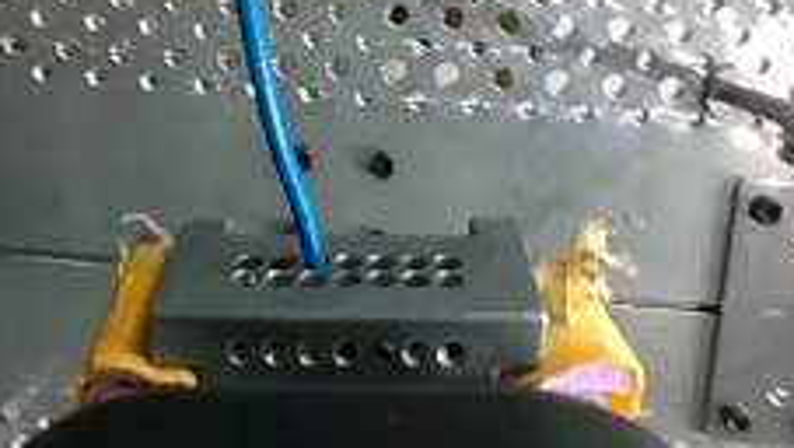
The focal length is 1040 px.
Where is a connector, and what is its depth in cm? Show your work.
Pixel: (337, 334)
Edge pixels: (155, 305), (539, 300)
Size in the image = √((539 − 155)² + (305 − 300)²) = 384 px
Actual size ≈ 4.3 cm
Distance = focal length × actual size / size in the image = 1040 × 4.3 / 384 = 11.6 cm
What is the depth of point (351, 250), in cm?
12.7
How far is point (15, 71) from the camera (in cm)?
39.1
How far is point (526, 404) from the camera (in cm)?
8.6
